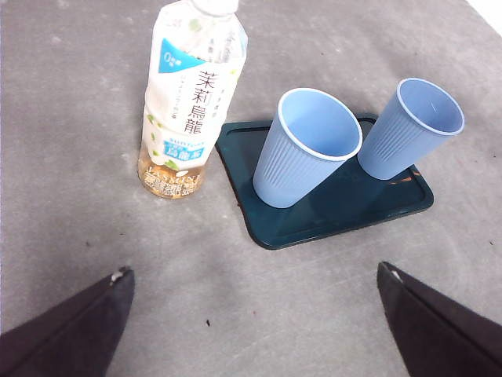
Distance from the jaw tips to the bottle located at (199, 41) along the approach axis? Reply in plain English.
Still 13.8 cm.
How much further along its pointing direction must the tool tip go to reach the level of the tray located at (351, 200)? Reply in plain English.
That'd be 30.0 cm.
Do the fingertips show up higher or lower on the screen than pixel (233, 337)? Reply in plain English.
The fingertips are higher in the image.
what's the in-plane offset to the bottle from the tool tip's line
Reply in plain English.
3.7 cm left and 7.9 cm up, roughly.
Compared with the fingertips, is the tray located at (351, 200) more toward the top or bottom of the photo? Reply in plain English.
The tray located at (351, 200) is nearer the top of the photo than the fingertips.
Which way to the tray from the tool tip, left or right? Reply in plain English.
Pretty sure it's right.
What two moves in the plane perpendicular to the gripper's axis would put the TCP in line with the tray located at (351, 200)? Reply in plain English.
It's 11.4 cm right and 9.6 cm down in the gripper's frame.
